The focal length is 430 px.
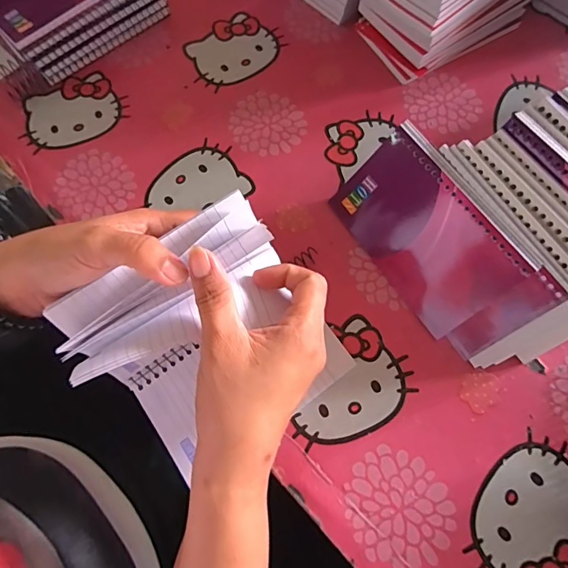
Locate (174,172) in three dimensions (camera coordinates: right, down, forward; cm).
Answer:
(-9.0, -9.3, 35.0)

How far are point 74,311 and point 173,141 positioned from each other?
0.568ft

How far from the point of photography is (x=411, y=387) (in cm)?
29.7

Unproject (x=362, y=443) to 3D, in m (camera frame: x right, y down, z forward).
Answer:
(0.051, 0.102, 0.291)

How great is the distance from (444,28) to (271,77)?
14.9 cm

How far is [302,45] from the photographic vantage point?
0.38 m

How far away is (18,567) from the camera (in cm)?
26.0

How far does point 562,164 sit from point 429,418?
0.19 meters

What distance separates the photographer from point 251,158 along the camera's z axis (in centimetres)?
35.1

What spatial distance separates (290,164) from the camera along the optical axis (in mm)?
345

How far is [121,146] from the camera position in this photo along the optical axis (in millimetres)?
360

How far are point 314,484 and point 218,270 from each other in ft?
0.50

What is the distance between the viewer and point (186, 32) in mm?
388

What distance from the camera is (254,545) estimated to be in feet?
0.76

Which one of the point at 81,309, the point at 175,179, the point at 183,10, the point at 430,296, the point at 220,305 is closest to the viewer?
the point at 220,305

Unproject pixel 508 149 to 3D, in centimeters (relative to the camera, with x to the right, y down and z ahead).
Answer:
(14.9, -9.0, 27.3)

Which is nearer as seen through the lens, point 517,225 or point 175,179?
point 517,225

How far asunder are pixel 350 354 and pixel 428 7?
0.26 meters

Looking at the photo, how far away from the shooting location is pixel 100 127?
1.200 ft

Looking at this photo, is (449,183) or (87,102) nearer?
(449,183)

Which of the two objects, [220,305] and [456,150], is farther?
[456,150]

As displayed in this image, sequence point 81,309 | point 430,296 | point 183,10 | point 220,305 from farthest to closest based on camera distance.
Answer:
1. point 183,10
2. point 430,296
3. point 81,309
4. point 220,305

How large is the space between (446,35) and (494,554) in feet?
1.20
